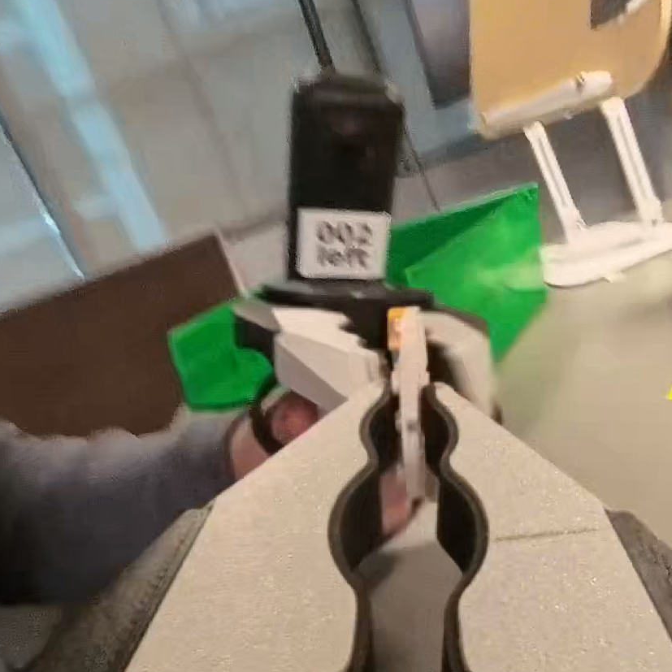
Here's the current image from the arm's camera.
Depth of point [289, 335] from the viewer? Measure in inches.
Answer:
approx. 7.9in
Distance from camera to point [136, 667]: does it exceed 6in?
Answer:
nope
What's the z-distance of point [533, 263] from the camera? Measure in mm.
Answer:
approx. 583mm
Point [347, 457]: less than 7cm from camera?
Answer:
nope
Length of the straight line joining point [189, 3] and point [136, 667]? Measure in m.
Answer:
approx. 3.258m
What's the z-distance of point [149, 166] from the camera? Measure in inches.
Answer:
approx. 123.4in
